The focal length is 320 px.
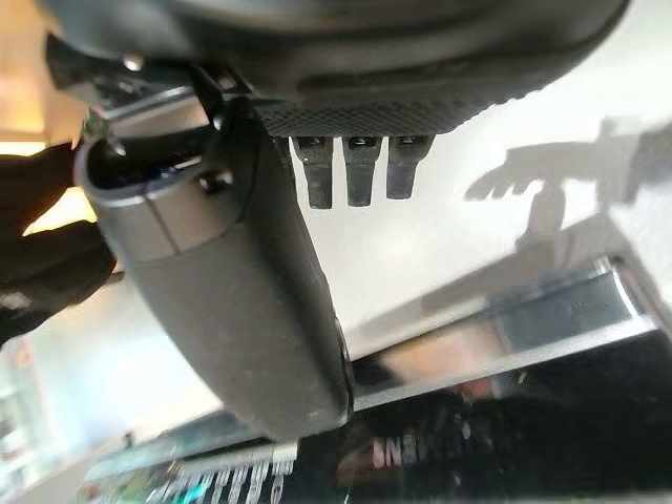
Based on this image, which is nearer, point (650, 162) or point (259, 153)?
point (259, 153)

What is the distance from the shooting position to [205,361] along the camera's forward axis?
0.238 feet

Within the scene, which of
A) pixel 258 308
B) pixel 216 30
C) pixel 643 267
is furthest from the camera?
pixel 643 267

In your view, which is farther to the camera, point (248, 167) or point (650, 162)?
point (650, 162)

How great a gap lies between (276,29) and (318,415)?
0.089 metres

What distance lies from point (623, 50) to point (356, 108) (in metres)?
0.230

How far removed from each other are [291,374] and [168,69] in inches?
2.54

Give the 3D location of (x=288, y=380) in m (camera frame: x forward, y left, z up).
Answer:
(0.078, 0.012, -0.029)

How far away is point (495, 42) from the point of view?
0.045 m

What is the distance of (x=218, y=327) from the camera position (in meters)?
0.064

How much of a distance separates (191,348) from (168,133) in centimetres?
4.5

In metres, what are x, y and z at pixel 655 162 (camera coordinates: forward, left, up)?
(0.187, -0.191, 0.060)

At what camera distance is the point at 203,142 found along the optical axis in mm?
51

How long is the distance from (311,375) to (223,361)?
0.86 inches

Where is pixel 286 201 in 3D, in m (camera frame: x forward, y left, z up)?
(0.065, 0.010, 0.013)

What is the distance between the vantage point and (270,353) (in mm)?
71

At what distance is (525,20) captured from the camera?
0.044 meters

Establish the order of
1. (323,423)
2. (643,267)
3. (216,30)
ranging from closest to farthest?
(216,30) → (323,423) → (643,267)

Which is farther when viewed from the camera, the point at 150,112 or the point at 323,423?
the point at 323,423

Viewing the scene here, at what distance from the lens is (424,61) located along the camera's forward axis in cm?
4.8

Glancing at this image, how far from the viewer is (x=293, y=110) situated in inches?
2.64

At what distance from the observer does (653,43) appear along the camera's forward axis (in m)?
0.182

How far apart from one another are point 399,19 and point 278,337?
0.059m
